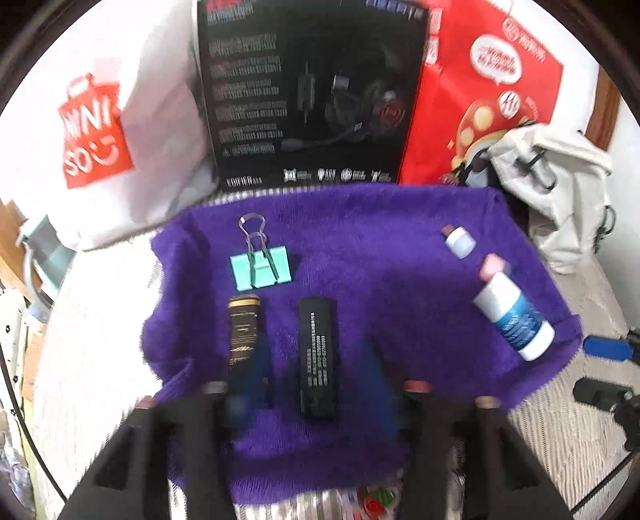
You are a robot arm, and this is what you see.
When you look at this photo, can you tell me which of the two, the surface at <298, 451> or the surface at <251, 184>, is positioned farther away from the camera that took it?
the surface at <251, 184>
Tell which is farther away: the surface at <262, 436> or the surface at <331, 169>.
the surface at <331, 169>
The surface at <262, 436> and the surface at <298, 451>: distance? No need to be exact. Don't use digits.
twenty-two millimetres
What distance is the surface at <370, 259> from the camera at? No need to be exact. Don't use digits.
two hundred two millimetres
